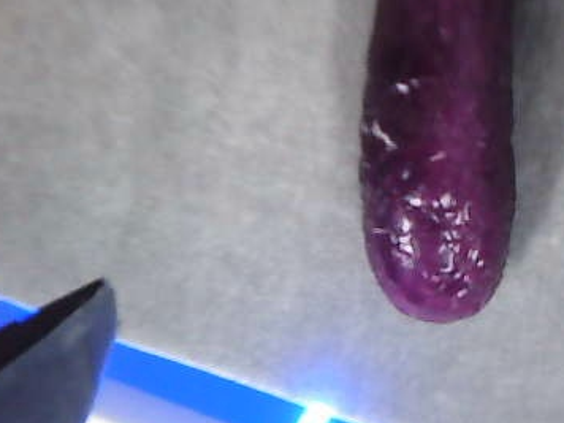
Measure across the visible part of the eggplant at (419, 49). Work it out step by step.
Real size ≈ 3.4 cm
Edge pixels: (369, 47), (510, 53)
Size in pixels = √((510 − 369)² + (53 − 47)²) = 141 px
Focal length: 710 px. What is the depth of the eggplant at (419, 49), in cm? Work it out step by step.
Distance = focal length × real size ÷ size in pixels = 710 × 3.4 ÷ 141 = 17.1 cm
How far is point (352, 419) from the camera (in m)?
0.233
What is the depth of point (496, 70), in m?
0.171
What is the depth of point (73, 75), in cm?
24.0
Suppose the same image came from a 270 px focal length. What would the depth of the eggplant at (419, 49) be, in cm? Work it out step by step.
Distance = focal length × real size ÷ size in pixels = 270 × 3.4 ÷ 141 = 6.5 cm
